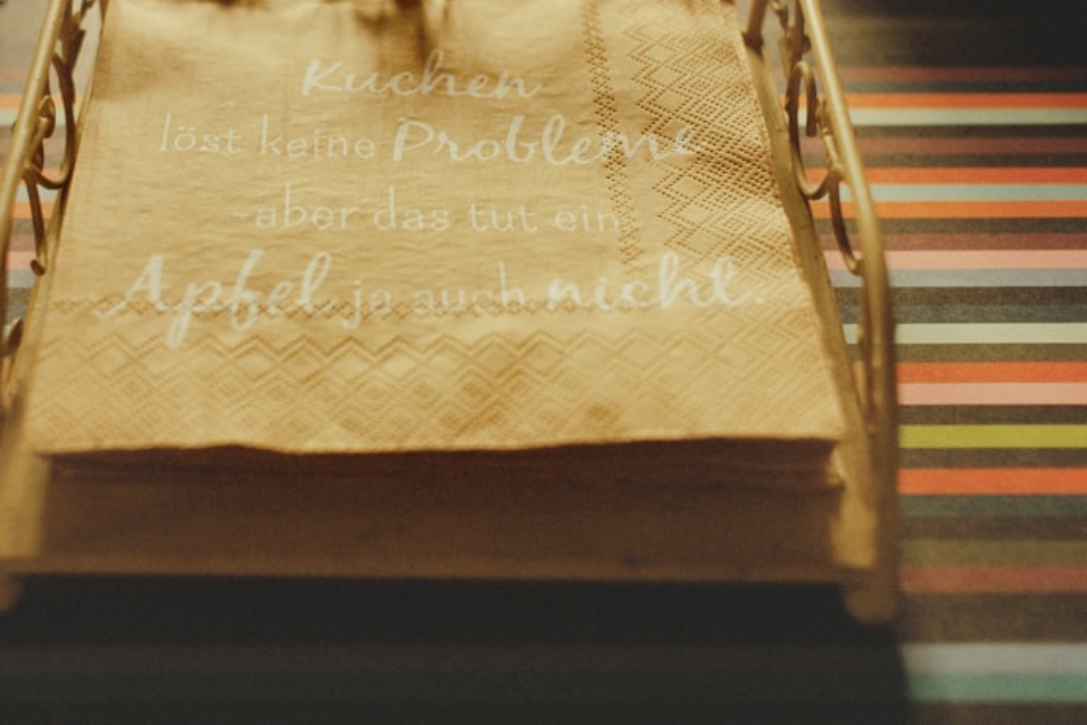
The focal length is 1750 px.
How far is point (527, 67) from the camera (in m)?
0.43
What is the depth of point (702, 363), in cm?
36.2
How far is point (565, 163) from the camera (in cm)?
40.4
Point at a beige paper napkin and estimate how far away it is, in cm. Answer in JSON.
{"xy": [428, 231], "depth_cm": 39.1}
